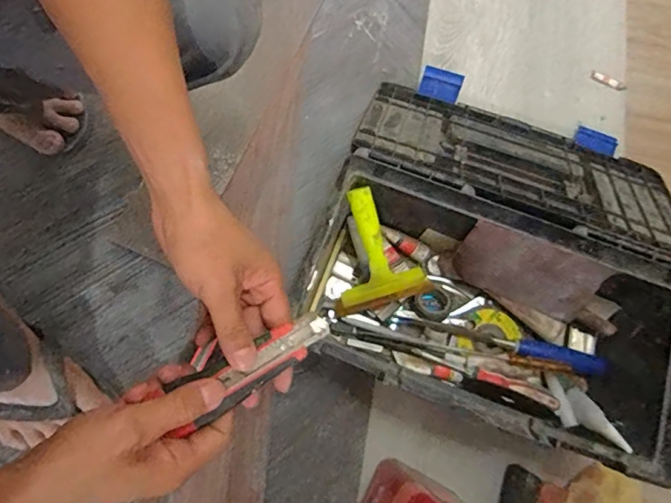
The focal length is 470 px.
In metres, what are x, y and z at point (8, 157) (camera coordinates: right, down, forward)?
(-0.451, -0.130, 0.628)

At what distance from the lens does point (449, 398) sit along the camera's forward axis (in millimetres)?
471

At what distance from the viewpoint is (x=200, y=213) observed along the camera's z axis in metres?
0.332

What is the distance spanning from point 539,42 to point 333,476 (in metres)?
0.676

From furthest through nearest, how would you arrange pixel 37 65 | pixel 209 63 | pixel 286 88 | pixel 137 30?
pixel 286 88, pixel 37 65, pixel 209 63, pixel 137 30

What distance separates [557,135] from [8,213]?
75.6 cm

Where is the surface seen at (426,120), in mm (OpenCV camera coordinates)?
(119, -174, 622)

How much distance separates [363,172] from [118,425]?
33.2cm

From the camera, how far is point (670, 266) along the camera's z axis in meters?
0.493

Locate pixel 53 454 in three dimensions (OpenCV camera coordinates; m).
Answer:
(-0.173, 0.124, 0.289)

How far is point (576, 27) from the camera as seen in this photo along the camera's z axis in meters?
0.736

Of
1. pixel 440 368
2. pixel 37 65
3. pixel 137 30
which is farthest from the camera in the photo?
pixel 440 368

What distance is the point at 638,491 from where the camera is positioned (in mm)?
583

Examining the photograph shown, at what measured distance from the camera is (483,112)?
0.669 metres

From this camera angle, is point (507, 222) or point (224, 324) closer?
point (224, 324)

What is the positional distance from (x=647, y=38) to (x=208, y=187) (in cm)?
75.5

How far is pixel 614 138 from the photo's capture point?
26.55 inches

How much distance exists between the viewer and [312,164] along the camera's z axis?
0.647m

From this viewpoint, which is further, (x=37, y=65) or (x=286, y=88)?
(x=286, y=88)

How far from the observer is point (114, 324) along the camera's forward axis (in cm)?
59.0

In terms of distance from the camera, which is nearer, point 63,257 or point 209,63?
point 209,63

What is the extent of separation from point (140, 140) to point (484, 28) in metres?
0.586

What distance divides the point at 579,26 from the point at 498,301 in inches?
18.58
